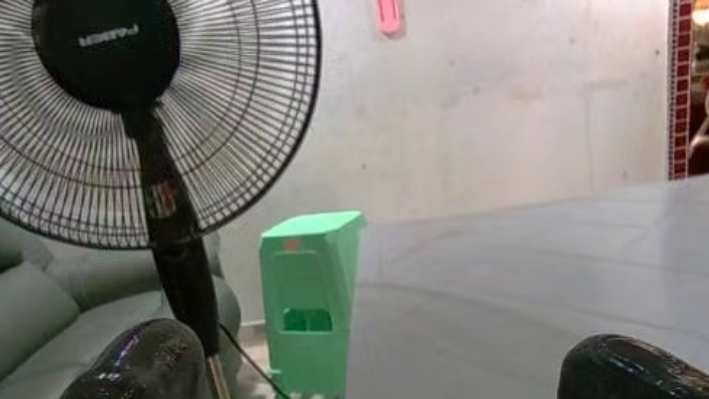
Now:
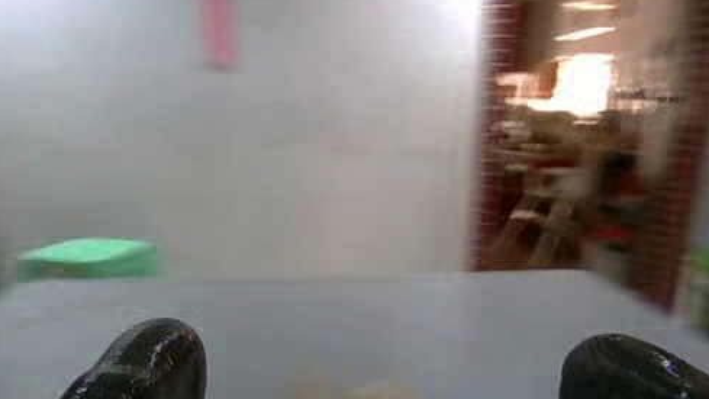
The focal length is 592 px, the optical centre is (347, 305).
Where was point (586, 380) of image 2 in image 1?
on the gripper
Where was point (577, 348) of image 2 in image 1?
on the gripper
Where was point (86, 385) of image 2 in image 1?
on the gripper
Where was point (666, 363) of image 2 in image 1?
on the gripper
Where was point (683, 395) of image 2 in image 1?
on the gripper
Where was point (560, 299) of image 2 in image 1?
out of view
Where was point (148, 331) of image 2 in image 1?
on the gripper
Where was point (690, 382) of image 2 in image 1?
on the gripper
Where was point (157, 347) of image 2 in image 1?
on the gripper
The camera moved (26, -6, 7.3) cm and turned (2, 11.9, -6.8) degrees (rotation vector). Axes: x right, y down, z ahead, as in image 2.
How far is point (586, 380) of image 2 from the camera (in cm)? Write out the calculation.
In image 1: it moves with the camera, so can't triangulate
Depth by eye ≈ 9.5 cm
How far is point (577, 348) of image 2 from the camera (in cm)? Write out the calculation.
In image 1: it moves with the camera, so can't triangulate
Depth by eye ≈ 10.0 cm
